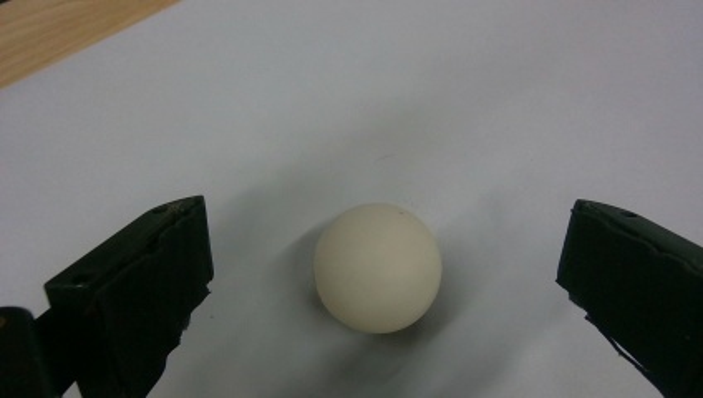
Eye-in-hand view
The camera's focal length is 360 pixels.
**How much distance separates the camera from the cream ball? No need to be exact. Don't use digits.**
Four inches

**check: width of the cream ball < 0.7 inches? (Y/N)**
N

